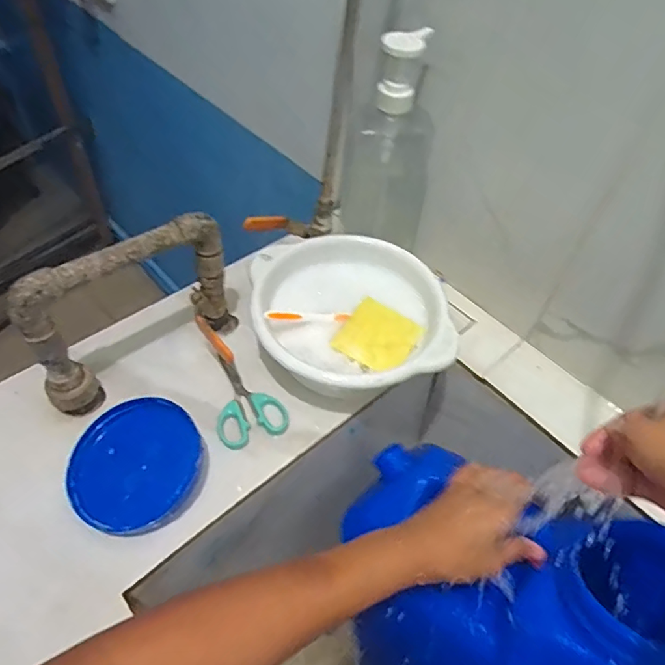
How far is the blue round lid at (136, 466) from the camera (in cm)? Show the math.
Endpoints: (66, 469), (205, 468)
Physical size ≈ 12.8 cm
Size in the image = √((205 − 66)² + (469 − 468)²) = 139 px
Focal length ≈ 520 px
Distance from the camera = focal length × physical size / size in the image = 520 × 12.8 / 139 = 47.9 cm
